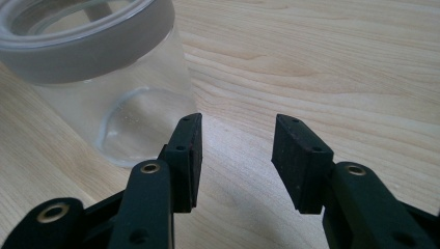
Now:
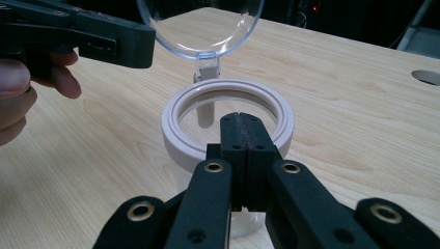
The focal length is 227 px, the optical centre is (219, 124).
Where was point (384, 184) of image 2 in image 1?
[328, 86]
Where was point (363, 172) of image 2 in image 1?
[306, 78]
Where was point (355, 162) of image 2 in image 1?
[298, 68]
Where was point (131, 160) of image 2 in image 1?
[41, 105]
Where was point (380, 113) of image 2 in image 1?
[334, 15]
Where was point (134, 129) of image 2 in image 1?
hidden
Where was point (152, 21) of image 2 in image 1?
moved
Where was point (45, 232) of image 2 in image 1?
out of view
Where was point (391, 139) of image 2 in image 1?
[343, 39]
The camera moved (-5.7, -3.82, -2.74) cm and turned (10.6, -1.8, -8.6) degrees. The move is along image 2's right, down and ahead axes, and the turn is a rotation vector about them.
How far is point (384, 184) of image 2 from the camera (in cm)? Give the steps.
Match in image 1: (328, 86)
Lens distortion: small
Corrected for the turn = (328, 86) rotated by (-10.6, 1.8, 8.6) degrees = (337, 145)
Parallax in x = 337 − 384 = -47 px
Pixels from centre = 337 − 219 = 118 px
Depth = (focal length × move right − pixels from centre × move ahead) / parallax = (227 × (-5.7) − 118 × (-2.74)) / (-47) = (-1293.9 − (-323.32)) / (-47) = -970.58 / (-47) = 20.7 cm
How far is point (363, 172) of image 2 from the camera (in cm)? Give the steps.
Match in image 1: (306, 78)
Lens distortion: small
Corrected for the turn = (306, 78) rotated by (-10.6, 1.8, 8.6) degrees = (316, 134)
Parallax in x = 316 − 363 = -47 px
Pixels from centre = 316 − 219 = 97 px
Depth = (focal length × move right − pixels from centre × move ahead) / parallax = (227 × (-5.7) − 97 × (-2.74)) / (-47) = (-1293.9 − (-265.78)) / (-47) = -1028.12 / (-47) = 21.9 cm
